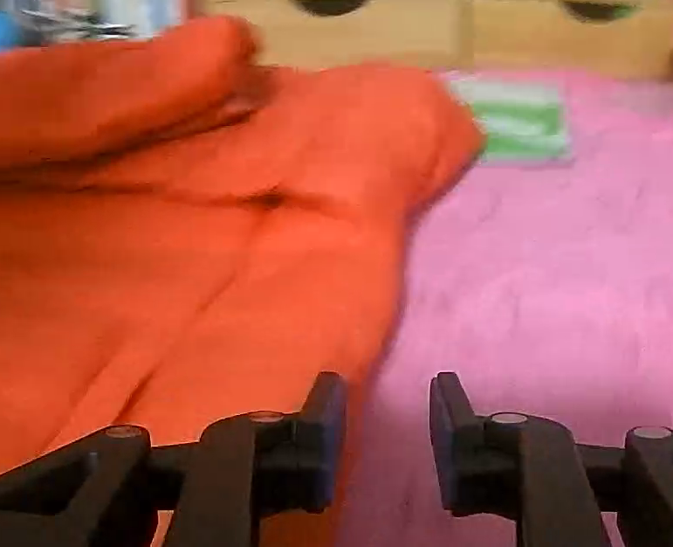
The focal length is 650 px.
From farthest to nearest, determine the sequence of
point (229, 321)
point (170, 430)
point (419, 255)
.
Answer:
point (419, 255), point (229, 321), point (170, 430)

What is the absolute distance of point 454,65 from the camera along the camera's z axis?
55.2 centimetres

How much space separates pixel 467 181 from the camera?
1.154 feet

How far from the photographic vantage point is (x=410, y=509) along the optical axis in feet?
0.545

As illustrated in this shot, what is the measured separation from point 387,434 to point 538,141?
26.7 cm

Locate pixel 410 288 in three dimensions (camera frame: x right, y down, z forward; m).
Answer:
(0.030, 0.006, 0.263)

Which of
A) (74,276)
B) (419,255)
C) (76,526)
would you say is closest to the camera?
(76,526)

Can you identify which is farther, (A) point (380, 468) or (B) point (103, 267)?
(B) point (103, 267)

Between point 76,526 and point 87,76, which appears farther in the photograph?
point 87,76

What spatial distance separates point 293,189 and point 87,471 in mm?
203

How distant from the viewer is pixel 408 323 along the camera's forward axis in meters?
0.243

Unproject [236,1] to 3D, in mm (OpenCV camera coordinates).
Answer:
(-95, -248, 566)

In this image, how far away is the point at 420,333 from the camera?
236mm

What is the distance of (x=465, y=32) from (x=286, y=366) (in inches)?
17.31

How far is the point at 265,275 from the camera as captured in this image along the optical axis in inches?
9.17

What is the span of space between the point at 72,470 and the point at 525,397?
152mm

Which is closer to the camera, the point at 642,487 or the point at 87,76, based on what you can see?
the point at 642,487

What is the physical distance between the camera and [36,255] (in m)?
0.256

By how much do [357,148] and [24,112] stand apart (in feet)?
0.575

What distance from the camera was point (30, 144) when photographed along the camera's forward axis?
29.7cm

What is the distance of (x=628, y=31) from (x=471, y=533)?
490 mm

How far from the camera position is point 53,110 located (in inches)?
12.10

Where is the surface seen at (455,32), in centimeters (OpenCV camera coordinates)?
(10.2, -20.9, 53.9)
